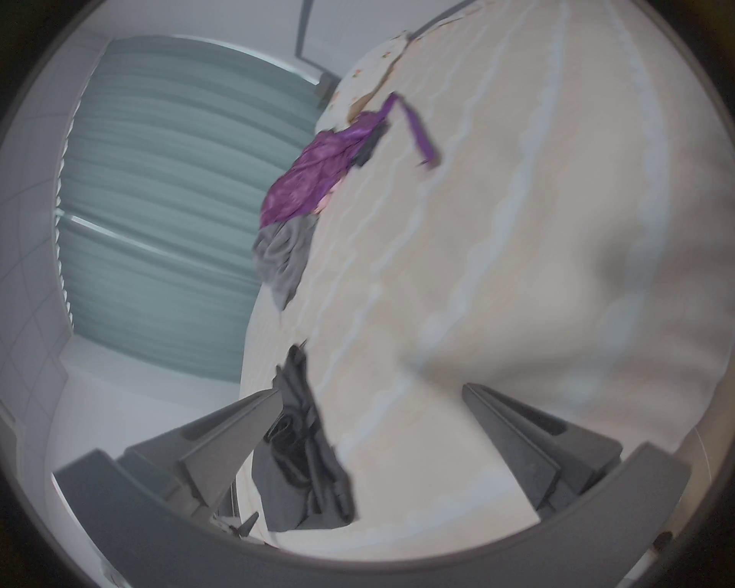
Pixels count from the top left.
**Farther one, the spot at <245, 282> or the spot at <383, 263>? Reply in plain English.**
That's the spot at <245, 282>.

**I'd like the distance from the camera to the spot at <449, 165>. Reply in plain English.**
The depth is 0.139 meters.

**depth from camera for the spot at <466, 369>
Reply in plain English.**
About 0.092 meters from the camera.

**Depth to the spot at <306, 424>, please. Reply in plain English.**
0.201 meters.

